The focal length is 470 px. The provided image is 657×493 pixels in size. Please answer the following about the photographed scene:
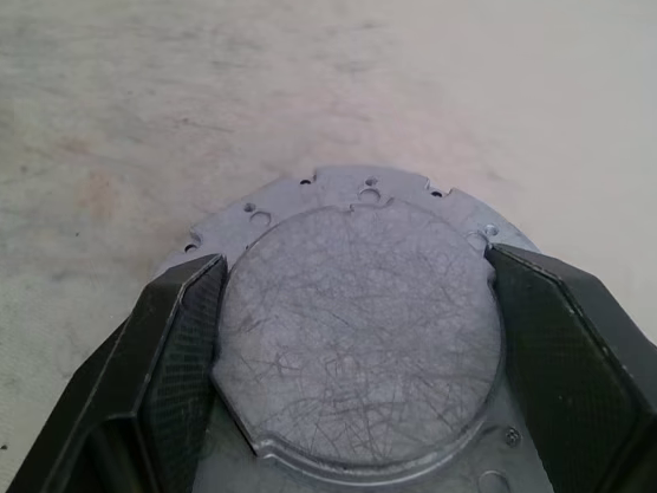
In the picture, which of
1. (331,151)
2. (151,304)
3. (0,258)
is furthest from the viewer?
(331,151)

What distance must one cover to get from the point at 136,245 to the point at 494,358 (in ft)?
0.289

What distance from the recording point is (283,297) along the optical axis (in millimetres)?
93

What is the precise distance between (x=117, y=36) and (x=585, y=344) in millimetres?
161

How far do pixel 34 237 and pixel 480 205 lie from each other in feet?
0.360

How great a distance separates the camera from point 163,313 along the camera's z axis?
7.1 centimetres

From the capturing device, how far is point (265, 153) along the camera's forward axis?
145 millimetres

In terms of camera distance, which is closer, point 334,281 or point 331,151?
point 334,281

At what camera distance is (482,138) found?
0.571ft

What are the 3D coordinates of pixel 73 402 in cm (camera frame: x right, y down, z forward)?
(-3.3, 2.0, 6.0)

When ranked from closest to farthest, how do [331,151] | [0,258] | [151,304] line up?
[151,304], [0,258], [331,151]

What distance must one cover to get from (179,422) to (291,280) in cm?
3.6

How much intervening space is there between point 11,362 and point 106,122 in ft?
0.236

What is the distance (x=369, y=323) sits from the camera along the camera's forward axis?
90 millimetres

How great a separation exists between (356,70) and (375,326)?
0.390ft

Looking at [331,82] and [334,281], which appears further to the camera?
[331,82]

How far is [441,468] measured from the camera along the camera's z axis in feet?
0.257

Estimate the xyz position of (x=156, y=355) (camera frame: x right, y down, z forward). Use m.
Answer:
(-0.024, 0.015, 0.064)

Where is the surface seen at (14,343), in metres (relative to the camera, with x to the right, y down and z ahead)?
(-0.069, 0.021, 0.099)

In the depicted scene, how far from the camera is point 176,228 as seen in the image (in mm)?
123

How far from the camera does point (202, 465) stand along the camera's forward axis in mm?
80

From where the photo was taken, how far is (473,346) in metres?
0.089

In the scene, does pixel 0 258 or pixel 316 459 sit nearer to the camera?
pixel 316 459
